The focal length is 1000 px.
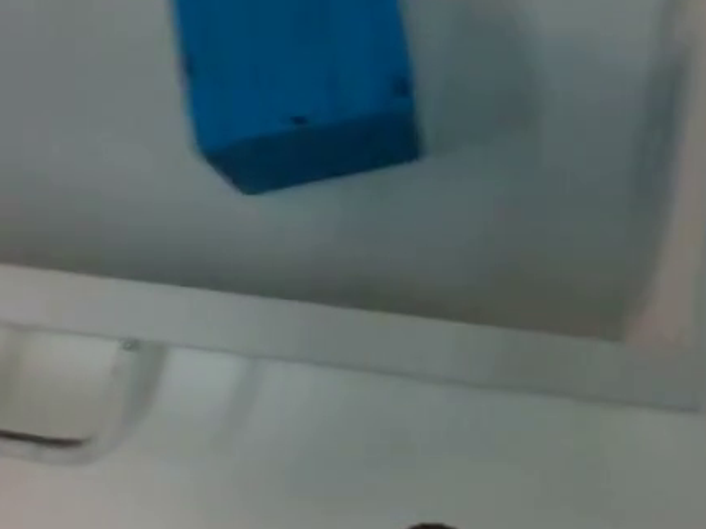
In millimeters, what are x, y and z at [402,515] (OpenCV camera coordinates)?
(13, 66, 257)

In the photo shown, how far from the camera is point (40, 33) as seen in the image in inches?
11.92

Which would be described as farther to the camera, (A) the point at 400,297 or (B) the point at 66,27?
(B) the point at 66,27

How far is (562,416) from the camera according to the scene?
260 millimetres

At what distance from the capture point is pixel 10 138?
0.295 m

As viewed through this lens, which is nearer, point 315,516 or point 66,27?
point 315,516

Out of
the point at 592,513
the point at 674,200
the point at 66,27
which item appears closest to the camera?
the point at 592,513

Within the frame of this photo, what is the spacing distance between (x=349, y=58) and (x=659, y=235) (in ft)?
0.328

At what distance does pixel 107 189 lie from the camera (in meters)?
0.288

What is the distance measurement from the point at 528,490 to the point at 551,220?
0.244 feet

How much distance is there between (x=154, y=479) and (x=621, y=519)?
0.123 meters

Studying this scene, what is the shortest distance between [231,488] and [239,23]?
11.8 cm

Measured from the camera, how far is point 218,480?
0.264 m

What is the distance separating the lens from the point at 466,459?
26.0 cm

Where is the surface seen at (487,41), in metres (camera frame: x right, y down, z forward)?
(0.039, -0.064, 0.290)

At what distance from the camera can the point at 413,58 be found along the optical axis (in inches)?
11.45

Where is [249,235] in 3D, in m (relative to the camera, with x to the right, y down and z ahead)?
(-0.029, -0.008, 0.281)

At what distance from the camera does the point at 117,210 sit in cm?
28.6

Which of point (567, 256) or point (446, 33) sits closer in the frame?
point (567, 256)

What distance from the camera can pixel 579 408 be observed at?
260 mm

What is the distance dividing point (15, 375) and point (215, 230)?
6.6cm

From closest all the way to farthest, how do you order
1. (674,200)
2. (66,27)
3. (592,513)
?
1. (592,513)
2. (674,200)
3. (66,27)

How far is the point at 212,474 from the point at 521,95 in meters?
0.136
